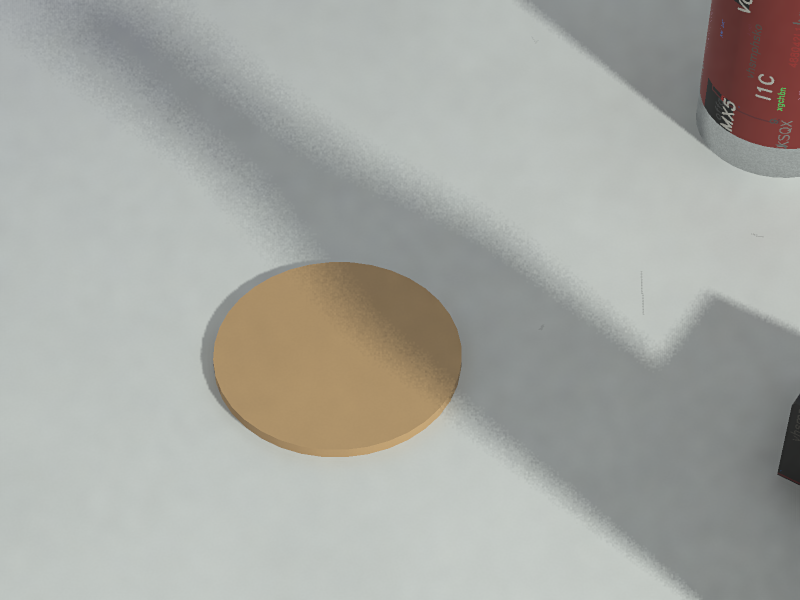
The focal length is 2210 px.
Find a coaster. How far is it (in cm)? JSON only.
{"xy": [337, 359], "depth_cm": 75.8}
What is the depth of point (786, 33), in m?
0.77
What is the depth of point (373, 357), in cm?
75.9
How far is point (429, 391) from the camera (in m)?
0.75
